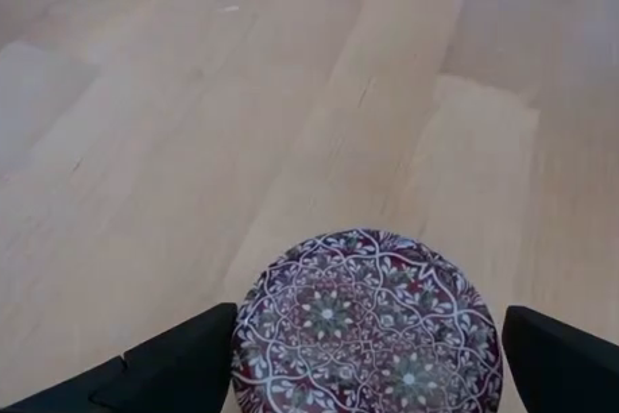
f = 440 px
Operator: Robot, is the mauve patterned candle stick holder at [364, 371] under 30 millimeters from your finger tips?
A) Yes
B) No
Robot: A)
